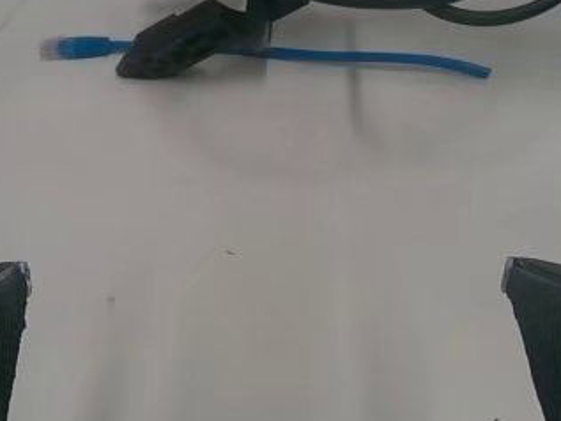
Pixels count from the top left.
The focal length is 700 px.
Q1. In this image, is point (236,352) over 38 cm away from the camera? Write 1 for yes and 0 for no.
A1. 0

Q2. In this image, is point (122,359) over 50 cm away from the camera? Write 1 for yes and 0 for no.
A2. 0

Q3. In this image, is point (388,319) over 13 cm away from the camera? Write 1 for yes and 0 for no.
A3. 1

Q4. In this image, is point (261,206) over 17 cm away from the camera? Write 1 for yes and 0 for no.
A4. 1

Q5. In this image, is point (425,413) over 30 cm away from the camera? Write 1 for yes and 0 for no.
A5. 0

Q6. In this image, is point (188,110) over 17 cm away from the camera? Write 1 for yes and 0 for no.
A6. 1

